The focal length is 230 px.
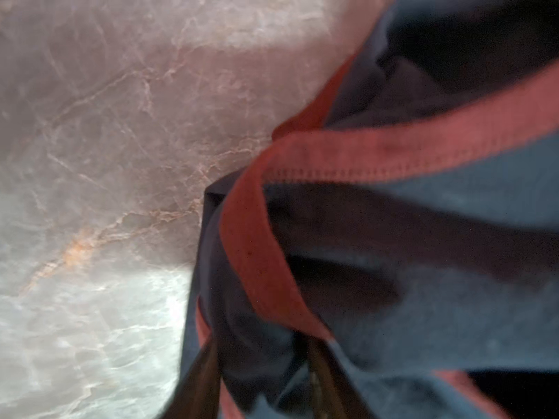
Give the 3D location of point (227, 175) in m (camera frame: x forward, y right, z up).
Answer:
(0.122, -0.028, 0.017)

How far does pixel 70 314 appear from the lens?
117mm

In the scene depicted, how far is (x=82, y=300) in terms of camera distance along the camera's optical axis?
0.117m

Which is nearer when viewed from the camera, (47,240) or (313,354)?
(313,354)

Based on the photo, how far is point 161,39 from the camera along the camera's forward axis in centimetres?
10.7

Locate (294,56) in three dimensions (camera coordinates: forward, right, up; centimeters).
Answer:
(12.1, 0.7, 7.4)

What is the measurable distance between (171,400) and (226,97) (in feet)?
0.378

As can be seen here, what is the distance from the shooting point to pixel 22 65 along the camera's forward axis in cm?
9.7

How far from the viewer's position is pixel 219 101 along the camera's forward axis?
0.383ft

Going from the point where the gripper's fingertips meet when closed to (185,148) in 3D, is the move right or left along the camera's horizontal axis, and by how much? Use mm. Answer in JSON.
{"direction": "left", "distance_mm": 42}

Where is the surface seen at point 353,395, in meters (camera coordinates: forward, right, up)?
(0.065, 0.020, -0.047)

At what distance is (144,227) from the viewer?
4.64 inches

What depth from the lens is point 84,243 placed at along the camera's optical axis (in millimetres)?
113

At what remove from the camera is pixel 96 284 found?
0.117 metres

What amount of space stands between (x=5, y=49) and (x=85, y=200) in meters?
0.068

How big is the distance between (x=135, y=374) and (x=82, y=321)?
1.59 inches

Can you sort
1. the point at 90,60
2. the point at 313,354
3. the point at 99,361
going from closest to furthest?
the point at 313,354
the point at 90,60
the point at 99,361

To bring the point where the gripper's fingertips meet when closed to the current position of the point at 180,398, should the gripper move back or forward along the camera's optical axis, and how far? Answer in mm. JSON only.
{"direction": "back", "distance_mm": 35}

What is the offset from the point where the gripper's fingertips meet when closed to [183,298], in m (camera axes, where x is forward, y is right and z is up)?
(0.032, -0.048, 0.004)

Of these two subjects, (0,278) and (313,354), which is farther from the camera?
(0,278)

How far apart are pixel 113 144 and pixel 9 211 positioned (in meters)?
0.057

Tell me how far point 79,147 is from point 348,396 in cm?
14.3

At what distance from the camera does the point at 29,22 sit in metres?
0.096

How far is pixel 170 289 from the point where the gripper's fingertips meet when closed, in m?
0.063

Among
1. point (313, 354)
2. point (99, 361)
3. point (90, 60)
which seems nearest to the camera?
point (313, 354)

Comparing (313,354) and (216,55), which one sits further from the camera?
(216,55)

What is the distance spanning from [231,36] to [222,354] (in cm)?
13.1
